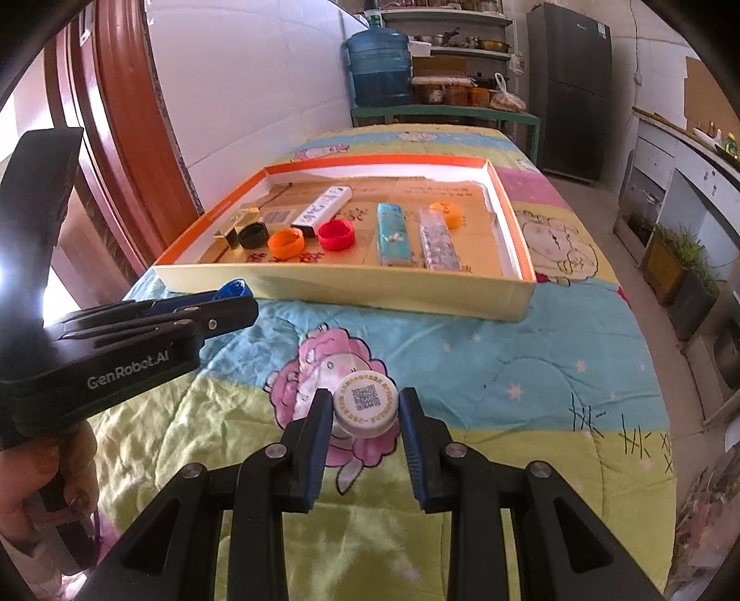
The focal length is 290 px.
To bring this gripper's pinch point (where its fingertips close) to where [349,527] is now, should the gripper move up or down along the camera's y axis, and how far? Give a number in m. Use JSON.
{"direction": "down", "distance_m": 0.051}

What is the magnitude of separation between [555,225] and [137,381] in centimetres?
32.9

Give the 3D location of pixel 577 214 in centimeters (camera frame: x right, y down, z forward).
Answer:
(121.5, -62.8, 122.2)

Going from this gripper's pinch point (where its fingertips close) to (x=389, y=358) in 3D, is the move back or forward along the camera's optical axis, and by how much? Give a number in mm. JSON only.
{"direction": "forward", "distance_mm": 24}

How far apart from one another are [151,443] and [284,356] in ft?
0.356

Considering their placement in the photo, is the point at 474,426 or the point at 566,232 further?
the point at 566,232

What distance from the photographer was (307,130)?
2.094 ft

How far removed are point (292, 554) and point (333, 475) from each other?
44 millimetres

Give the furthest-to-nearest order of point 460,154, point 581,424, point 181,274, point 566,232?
point 460,154, point 566,232, point 181,274, point 581,424

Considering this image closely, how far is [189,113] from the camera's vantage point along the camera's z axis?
10.69 inches

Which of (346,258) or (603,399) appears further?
(346,258)

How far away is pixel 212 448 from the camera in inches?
4.96

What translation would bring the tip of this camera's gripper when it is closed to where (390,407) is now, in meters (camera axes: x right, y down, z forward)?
(0.009, 0.000, -0.012)

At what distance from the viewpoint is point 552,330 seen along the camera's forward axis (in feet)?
0.495

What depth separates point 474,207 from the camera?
247 millimetres

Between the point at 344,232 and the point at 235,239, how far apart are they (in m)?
0.117

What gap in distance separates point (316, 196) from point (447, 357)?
248 mm

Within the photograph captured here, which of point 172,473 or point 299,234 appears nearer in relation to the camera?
point 172,473

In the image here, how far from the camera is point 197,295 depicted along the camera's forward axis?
15.9cm

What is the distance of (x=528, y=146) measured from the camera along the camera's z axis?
1781 millimetres

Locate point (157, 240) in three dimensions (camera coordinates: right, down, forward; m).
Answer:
(-0.292, -0.115, 0.303)

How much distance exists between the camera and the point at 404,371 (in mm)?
147

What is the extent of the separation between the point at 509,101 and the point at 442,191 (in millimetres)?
1065

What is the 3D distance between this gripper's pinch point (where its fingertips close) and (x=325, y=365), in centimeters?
3.8

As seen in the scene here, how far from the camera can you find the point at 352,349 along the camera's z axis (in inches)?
6.26

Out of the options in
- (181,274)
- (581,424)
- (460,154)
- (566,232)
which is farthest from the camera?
(460,154)

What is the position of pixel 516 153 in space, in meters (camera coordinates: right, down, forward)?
(0.277, -0.315, 0.406)
